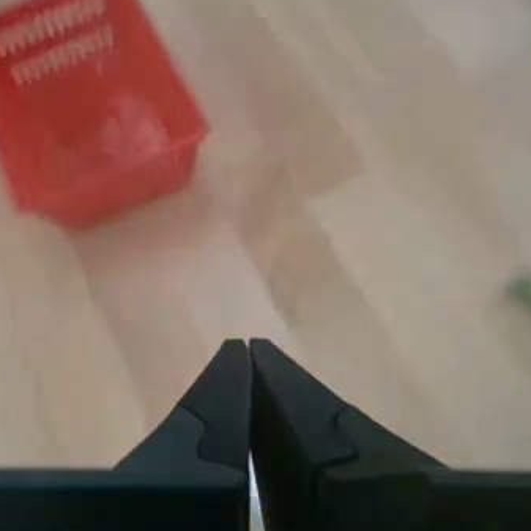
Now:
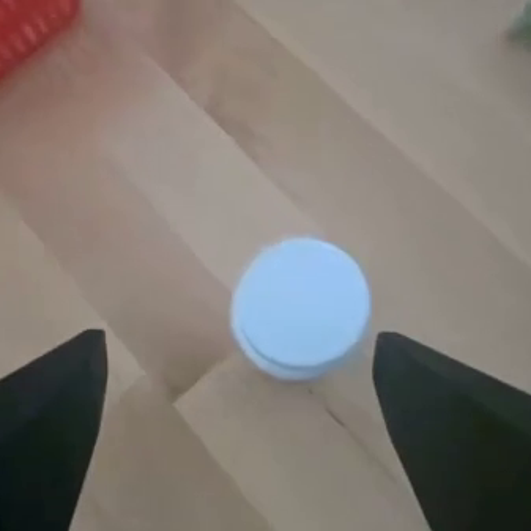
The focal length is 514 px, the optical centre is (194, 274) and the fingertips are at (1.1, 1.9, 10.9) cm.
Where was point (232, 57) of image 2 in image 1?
[292, 245]
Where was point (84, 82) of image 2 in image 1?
[175, 230]
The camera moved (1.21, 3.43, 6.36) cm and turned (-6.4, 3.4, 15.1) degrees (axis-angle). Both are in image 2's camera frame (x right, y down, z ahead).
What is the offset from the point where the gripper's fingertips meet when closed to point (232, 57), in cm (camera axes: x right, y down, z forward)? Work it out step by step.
In image 1: (292, 245)
Lens distortion: small
With the camera's turn undone = (292, 245) rotated by (6.4, -3.4, -15.1) degrees = (244, 167)
Parallax in y = 167 - 57 = 110 px
Pixels from centre = 167 - 274 = -107 px
Depth = (focal length * move down - pixels from centre * move ahead) / parallax = (514 * 3.43 - (-107) * 6.36) / 110 = (1763.02 - (-680.52)) / 110 = 2443.54 / 110 = 22.2 cm
Right of the camera = (x - centre x) * depth / focal length = (232 - 194) * 22.2 / 514 = 1.6 cm
Down from the camera = (y - centre y) * depth / focal length = (57 - 274) * 22.2 / 514 = -9.4 cm
From the fingertips = (right, down, depth) - fingertips = (1.6, -9.4, 22.2) - (1.1, 1.9, 10.9) = (0.5, -11.3, 11.3) cm
Would the fingertips close on that exact spot? no
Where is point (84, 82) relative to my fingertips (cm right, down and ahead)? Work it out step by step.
In image 1: (175, 230)
Lens distortion: small
With the camera's turn undone = (175, 230) rotated by (6.4, -3.4, -15.1) degrees = (125, 182)
Parallax in y = 182 - 82 = 100 px
Pixels from centre = 182 - 274 = -92 px
Depth = (focal length * move down - pixels from centre * move ahead) / parallax = (514 * 3.43 - (-92) * 6.36) / 100 = (1763.02 - (-585.12)) / 100 = 2348.14 / 100 = 23.5 cm
Right of the camera = (x - centre x) * depth / focal length = (84 - 194) * 23.5 / 514 = -5.0 cm
Down from the camera = (y - centre y) * depth / focal length = (82 - 274) * 23.5 / 514 = -8.8 cm
From the fingertips = (right, down, depth) - fingertips = (-5.0, -8.8, 23.5) - (1.1, 1.9, 10.9) = (-6.1, -10.7, 12.6) cm
Would the fingertips close on that exact spot? no
